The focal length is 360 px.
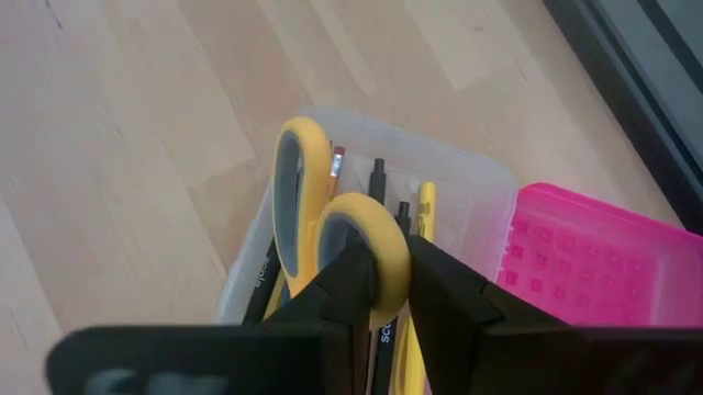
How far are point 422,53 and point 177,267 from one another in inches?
8.23

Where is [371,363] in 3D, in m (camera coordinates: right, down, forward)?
(0.011, 0.092, 0.196)

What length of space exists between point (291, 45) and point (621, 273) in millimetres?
264

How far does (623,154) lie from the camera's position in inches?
9.88

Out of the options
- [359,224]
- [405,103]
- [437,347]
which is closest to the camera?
[437,347]

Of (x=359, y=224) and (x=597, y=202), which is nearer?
(x=359, y=224)

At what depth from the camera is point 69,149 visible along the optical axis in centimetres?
21.0

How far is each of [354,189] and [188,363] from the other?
19.0 cm

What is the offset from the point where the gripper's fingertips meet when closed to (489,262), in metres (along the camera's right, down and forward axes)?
(0.065, 0.018, 0.086)

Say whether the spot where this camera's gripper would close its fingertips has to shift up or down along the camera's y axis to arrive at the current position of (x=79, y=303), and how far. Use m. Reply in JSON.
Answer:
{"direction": "down", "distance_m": 0.041}

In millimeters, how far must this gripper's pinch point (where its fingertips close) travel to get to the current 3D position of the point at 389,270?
17

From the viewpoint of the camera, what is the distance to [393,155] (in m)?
0.221

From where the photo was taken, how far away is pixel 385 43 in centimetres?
24.4

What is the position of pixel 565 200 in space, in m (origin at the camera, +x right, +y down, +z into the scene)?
(0.132, 0.002, 0.219)

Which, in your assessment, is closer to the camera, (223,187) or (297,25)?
(223,187)

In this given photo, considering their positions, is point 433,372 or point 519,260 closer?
point 433,372

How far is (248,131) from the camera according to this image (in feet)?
0.734

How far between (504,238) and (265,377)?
0.588ft

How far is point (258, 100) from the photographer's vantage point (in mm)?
228

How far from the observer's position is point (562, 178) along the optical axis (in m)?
0.243

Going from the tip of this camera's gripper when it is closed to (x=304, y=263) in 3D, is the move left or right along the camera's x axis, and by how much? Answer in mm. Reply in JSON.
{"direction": "left", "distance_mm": 28}

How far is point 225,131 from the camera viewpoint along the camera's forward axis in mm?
222

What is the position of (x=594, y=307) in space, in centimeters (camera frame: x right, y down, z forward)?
(15.7, 7.2, 22.8)

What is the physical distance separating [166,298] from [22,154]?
120 millimetres

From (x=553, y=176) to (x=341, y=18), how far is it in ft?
0.594

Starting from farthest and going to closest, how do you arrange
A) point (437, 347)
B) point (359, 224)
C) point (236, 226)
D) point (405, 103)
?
point (405, 103), point (236, 226), point (359, 224), point (437, 347)

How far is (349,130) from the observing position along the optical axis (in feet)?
0.700
